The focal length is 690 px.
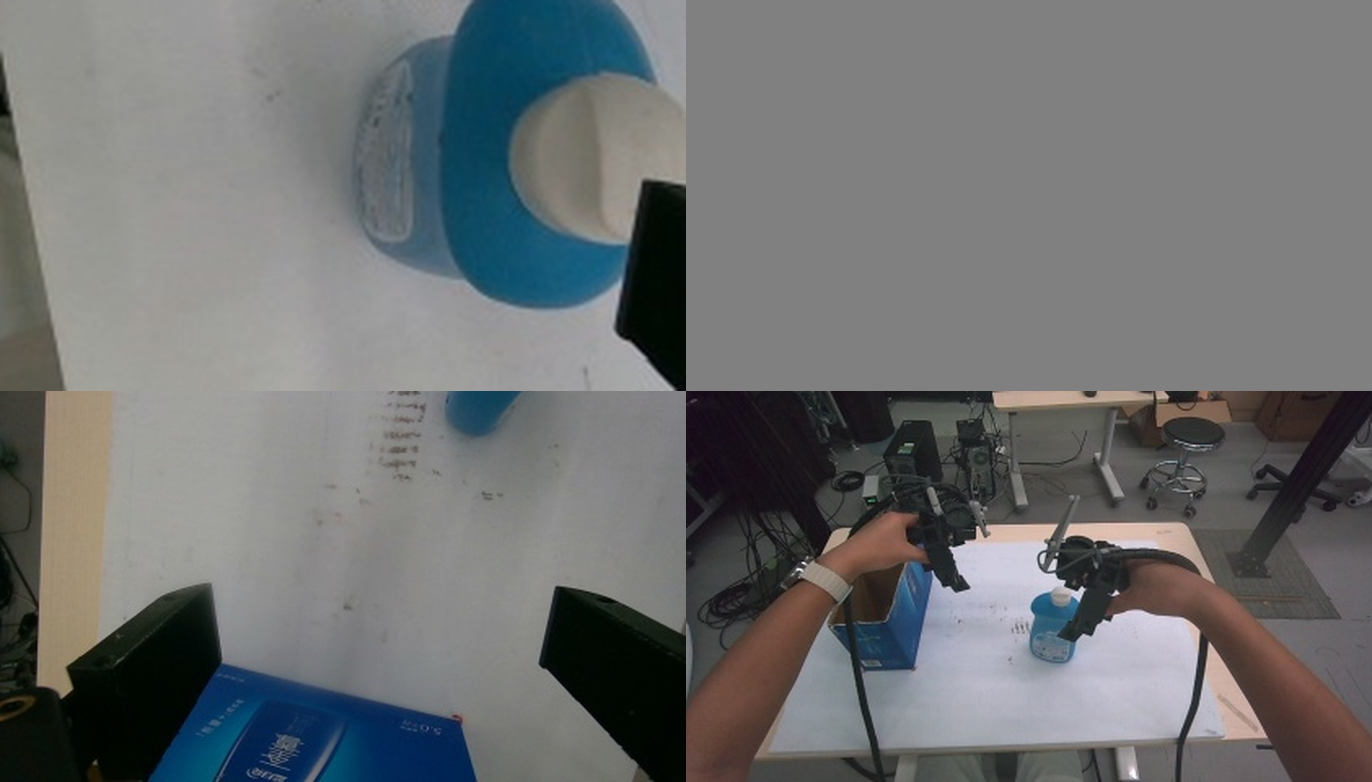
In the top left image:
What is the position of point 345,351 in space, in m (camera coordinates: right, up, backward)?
(0.000, -0.071, -0.324)

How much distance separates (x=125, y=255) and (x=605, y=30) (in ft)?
0.739

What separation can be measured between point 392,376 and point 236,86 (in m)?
0.151

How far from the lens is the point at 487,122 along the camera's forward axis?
0.524 ft

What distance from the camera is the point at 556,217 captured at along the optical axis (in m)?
0.141

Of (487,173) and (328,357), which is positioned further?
(328,357)

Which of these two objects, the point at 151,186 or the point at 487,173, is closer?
the point at 487,173

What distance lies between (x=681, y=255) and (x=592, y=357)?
10.30 inches

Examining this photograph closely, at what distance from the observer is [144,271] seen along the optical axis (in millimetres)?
312

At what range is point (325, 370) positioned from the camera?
323mm

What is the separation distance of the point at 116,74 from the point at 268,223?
9.9cm

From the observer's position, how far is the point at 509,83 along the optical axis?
16.1 centimetres

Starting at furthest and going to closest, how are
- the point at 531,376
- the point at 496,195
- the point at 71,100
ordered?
the point at 531,376 → the point at 71,100 → the point at 496,195

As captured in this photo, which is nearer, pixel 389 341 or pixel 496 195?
pixel 496 195

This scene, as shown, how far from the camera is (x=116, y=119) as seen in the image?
1.015ft

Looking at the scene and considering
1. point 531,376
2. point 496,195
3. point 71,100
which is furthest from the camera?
point 531,376

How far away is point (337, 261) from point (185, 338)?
7.9 centimetres

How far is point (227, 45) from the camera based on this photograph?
0.315 meters

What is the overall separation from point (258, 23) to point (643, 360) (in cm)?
23.4

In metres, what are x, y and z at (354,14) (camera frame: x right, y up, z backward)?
(0.004, 0.084, -0.322)

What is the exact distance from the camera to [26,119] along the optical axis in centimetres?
30.4

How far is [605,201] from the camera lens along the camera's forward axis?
13.1 centimetres

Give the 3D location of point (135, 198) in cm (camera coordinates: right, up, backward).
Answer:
(-9.7, -0.2, -31.1)
